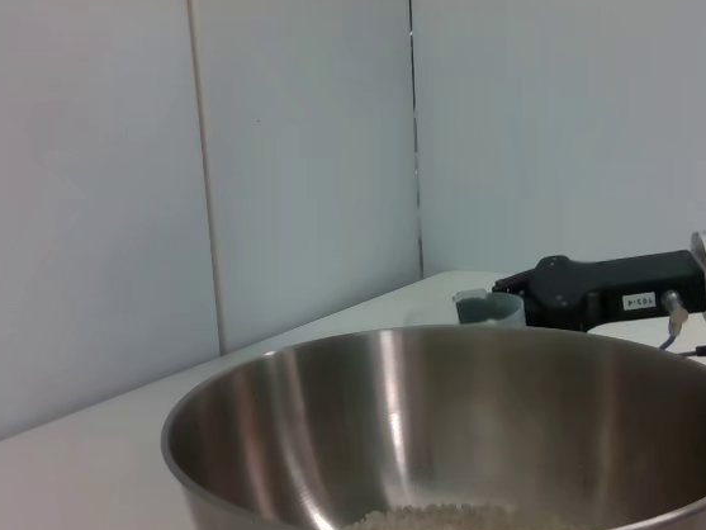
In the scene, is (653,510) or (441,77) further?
(441,77)

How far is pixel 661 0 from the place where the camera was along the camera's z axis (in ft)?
2.539

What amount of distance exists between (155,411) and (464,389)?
0.265 meters

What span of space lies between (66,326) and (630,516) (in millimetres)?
406

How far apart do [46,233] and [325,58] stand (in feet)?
1.183

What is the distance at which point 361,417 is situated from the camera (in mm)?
394

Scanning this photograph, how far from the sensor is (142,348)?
0.624 meters

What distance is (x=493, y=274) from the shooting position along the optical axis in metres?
0.936

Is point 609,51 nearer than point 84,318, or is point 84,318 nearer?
point 84,318

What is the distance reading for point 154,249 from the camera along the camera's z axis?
24.62 inches

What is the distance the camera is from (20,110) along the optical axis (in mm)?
523

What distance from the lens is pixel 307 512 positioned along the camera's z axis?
0.367m

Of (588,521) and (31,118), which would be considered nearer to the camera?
(588,521)

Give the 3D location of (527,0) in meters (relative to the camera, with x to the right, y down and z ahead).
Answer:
(0.188, -0.286, 0.847)

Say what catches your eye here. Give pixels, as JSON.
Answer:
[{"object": "clear grain cup", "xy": [487, 308]}]

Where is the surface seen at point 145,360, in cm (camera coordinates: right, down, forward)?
(-17.0, 7.8, 62.8)

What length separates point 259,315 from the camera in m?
0.734

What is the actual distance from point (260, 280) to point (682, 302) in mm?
381
